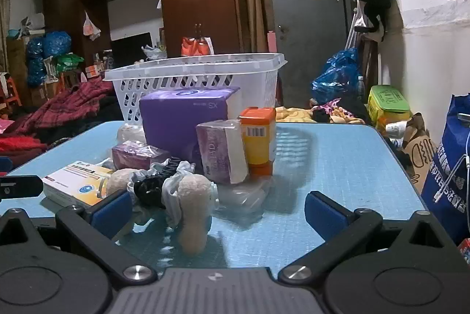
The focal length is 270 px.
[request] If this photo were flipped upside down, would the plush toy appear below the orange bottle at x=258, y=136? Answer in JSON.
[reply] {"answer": "no"}
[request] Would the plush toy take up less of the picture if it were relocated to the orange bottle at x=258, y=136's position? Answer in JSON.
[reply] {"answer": "yes"}
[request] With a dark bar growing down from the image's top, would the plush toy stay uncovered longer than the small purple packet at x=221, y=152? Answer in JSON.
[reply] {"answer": "yes"}
